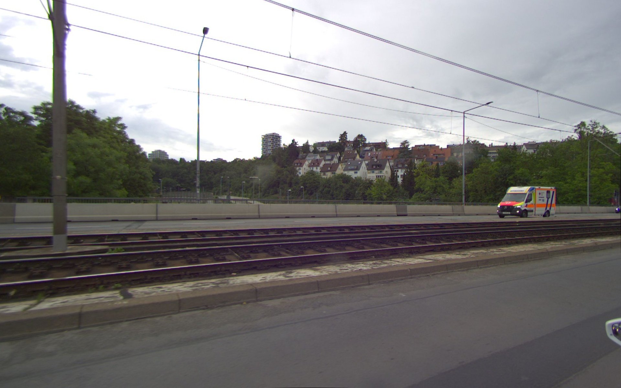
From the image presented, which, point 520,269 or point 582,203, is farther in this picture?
point 582,203

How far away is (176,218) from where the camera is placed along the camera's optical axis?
59.5 feet

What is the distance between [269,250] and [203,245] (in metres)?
1.87

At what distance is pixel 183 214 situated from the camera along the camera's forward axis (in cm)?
1862

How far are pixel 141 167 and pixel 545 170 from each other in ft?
228

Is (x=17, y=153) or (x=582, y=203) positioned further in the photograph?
(x=582, y=203)

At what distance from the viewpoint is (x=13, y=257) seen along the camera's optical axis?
640 cm

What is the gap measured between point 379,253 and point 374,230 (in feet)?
16.5

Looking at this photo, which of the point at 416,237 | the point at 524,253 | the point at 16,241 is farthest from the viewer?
the point at 416,237

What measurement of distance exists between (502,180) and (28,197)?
75213 mm

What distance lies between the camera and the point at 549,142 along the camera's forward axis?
70.8 metres

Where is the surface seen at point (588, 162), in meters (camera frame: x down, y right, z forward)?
(-5.95, 49.76, 57.53)

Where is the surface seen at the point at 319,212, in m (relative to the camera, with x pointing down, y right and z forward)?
(1.10, 0.47, 23.08)

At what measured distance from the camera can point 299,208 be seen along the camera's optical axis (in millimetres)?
22379

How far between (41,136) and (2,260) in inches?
1075

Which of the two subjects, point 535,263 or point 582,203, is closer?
point 535,263

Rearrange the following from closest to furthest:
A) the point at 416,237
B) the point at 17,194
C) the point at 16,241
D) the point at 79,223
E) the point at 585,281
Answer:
1. the point at 585,281
2. the point at 16,241
3. the point at 416,237
4. the point at 79,223
5. the point at 17,194

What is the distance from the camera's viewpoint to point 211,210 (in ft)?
63.7

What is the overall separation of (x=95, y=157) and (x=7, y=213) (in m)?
7.78

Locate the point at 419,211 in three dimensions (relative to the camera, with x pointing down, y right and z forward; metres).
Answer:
(1.32, 9.43, 28.20)

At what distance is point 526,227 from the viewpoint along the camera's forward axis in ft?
53.8

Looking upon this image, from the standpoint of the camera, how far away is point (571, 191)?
55888 mm

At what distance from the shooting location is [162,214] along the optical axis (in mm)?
18047
